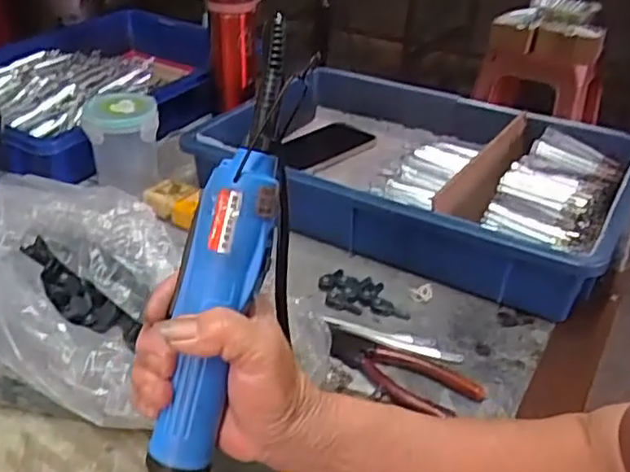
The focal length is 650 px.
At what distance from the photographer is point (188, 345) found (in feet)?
0.988

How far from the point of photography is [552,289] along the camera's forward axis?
21.11 inches

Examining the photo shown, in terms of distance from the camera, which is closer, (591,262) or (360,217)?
(591,262)

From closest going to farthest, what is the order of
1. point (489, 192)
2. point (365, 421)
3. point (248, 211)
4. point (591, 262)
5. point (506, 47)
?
point (248, 211), point (365, 421), point (591, 262), point (489, 192), point (506, 47)

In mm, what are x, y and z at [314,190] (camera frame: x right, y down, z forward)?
(-1, -42, 596)

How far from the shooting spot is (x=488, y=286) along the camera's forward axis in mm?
565

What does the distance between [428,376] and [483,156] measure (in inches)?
9.47

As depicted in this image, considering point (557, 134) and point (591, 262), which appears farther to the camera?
point (557, 134)

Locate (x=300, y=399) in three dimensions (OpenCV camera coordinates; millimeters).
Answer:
(-8, 84, 330)

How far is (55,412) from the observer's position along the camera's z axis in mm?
453

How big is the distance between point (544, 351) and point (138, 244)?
329mm

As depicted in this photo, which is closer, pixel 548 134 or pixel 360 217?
pixel 360 217

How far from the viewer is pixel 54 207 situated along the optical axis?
512mm

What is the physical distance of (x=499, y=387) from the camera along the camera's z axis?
494 millimetres

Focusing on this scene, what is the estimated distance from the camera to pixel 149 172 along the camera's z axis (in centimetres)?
71.5

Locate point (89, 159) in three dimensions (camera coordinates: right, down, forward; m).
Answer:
(-0.250, -0.085, 0.706)

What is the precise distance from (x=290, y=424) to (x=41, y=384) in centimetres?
21.0

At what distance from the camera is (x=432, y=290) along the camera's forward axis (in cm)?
58.0

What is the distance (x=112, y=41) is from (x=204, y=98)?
293mm

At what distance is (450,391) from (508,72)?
114.7 centimetres

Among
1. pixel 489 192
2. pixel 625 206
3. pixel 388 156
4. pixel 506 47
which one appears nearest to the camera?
pixel 625 206

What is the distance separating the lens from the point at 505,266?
21.31 inches

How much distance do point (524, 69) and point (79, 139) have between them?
3.596ft
